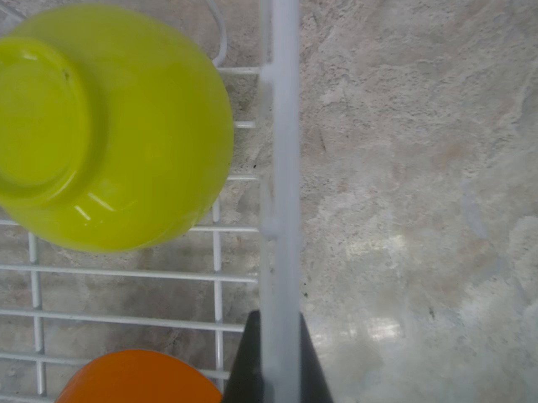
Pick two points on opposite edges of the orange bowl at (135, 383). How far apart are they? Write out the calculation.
True span ≈ 7.4 cm
Edge pixels: (68, 383), (212, 383)
Span in pixels = 212 − 68 = 144 px
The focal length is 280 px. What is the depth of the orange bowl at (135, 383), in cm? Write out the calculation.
Depth = focal length × true span / span in pixels = 280 × 7.4 / 144 = 14.4 cm
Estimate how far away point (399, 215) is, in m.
0.173
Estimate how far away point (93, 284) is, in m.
0.196
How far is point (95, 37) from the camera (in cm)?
9.6
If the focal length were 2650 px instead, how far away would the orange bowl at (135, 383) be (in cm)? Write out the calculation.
Depth = focal length × true span / span in pixels = 2650 × 7.4 / 144 = 136.2 cm
